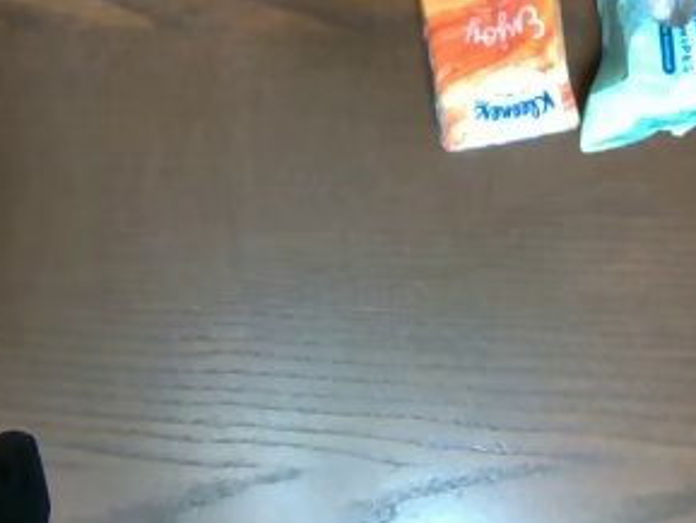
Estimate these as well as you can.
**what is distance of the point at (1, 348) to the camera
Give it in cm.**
34 cm.

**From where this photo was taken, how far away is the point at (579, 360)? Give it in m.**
0.33 m.

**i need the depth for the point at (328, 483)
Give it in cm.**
34 cm.

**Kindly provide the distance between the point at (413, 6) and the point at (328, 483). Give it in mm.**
201 mm.

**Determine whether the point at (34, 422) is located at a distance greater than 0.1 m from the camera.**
Yep.

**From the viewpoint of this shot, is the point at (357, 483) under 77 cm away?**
Yep.

